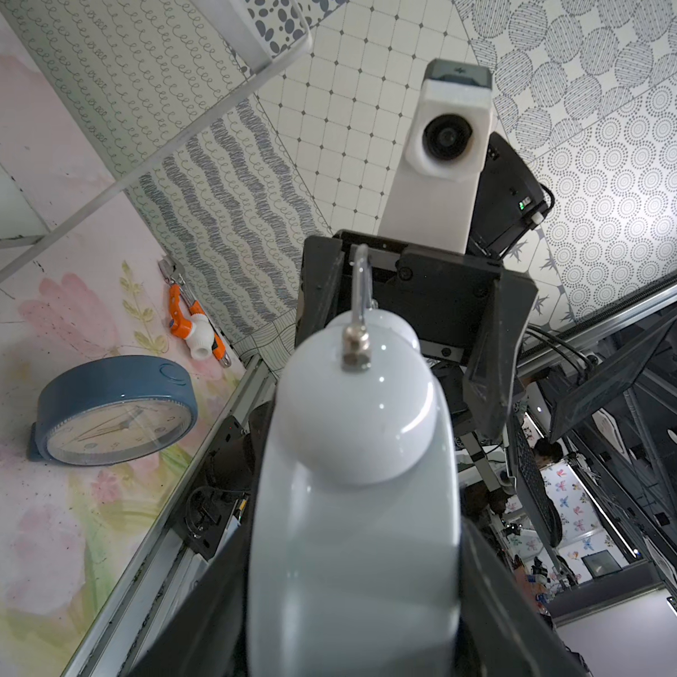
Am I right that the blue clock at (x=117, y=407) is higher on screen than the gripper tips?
Yes.
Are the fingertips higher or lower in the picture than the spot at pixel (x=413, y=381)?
In the picture, the fingertips appear lower than the spot at pixel (x=413, y=381).
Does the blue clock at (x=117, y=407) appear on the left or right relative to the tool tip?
For the blue clock at (x=117, y=407), it's left.
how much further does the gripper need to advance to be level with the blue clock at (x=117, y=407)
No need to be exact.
18 cm from the fingertips.
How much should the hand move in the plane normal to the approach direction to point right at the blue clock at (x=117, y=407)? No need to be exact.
It's 19 cm left and 10 cm down in the gripper's frame.
